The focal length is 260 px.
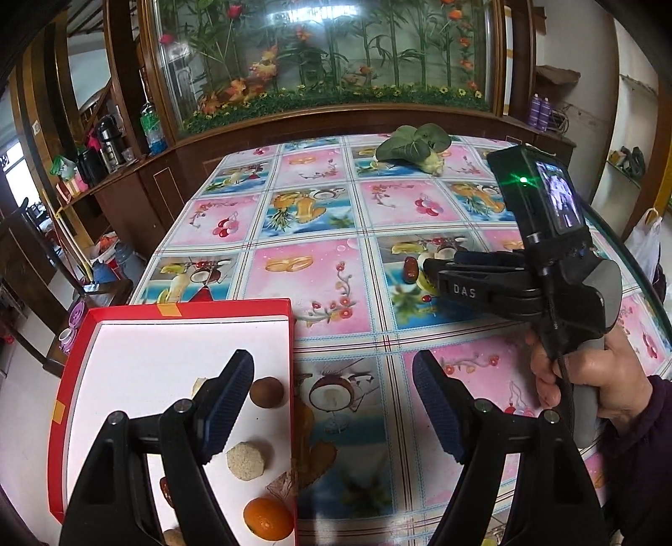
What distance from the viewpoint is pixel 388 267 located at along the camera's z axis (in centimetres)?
26.2

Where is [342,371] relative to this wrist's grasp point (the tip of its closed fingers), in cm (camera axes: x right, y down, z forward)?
(0.7, 3.2, 6.2)

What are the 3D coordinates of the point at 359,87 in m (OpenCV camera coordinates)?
(0.127, -0.958, 0.997)

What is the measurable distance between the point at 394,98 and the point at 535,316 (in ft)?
4.307

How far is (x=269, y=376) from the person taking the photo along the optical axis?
18.7cm

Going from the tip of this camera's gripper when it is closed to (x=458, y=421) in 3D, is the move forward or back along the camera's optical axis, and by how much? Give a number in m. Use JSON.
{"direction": "back", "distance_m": 0.064}

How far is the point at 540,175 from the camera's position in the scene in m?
0.095

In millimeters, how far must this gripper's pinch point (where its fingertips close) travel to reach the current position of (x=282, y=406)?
76

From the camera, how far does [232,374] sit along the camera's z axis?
93 mm

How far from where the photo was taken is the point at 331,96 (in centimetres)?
102.1

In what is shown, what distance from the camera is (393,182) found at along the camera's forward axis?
1.284ft

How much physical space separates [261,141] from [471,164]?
1.018 metres

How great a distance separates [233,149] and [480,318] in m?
1.306

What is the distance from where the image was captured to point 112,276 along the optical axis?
1.137 meters

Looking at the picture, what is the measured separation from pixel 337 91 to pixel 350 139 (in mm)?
799

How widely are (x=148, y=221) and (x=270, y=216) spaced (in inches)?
51.50

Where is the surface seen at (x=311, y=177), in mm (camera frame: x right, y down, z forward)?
(-37, -186, 424)

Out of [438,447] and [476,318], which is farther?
[476,318]

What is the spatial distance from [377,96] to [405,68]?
0.783ft

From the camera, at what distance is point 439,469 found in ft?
0.430

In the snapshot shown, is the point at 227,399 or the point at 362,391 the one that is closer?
the point at 227,399

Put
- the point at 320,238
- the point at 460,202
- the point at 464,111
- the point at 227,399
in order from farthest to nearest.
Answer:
the point at 464,111
the point at 460,202
the point at 320,238
the point at 227,399

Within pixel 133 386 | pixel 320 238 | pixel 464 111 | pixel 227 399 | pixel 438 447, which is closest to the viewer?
pixel 227 399

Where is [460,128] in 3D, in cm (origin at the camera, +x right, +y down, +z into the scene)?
(66.4, -81.2, 105.3)

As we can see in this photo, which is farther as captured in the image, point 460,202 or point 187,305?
point 460,202

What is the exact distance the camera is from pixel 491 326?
20.2 centimetres

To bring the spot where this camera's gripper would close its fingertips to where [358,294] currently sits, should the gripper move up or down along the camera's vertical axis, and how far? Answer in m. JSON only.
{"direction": "up", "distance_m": 0.025}
